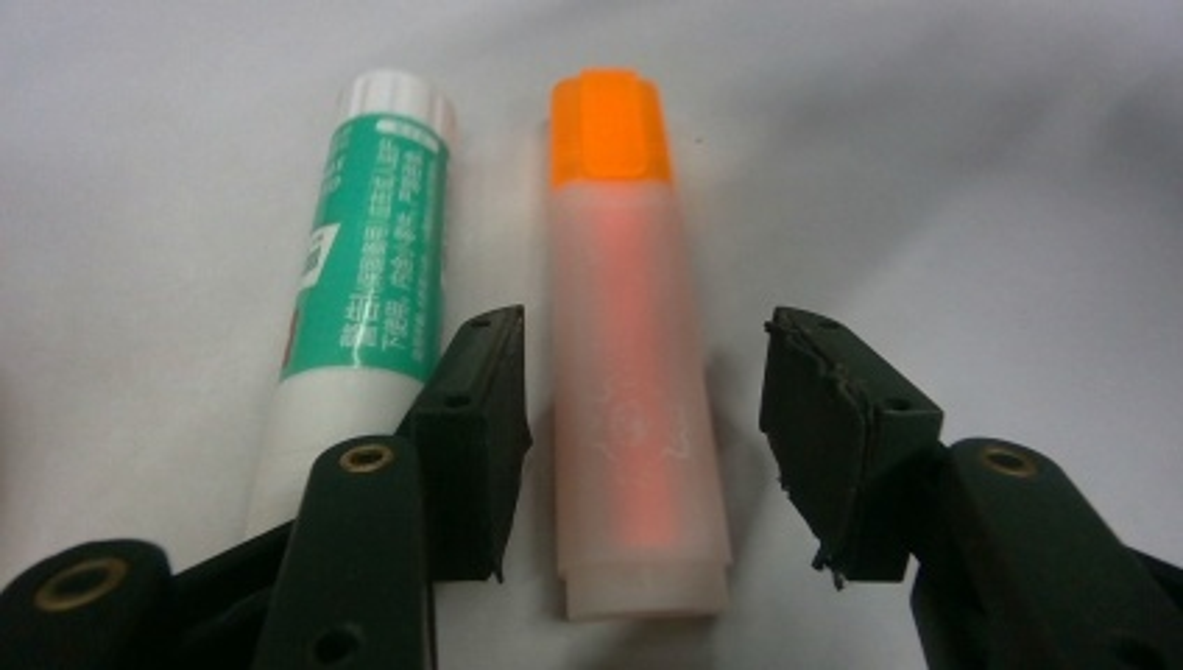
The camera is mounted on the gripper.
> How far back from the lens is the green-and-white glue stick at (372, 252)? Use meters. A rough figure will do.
0.10 meters
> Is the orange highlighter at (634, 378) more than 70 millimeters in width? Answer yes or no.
No
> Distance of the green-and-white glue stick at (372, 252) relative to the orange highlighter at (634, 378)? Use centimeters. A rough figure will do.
5 centimeters
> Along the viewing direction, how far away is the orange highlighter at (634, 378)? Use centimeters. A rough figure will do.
10 centimeters
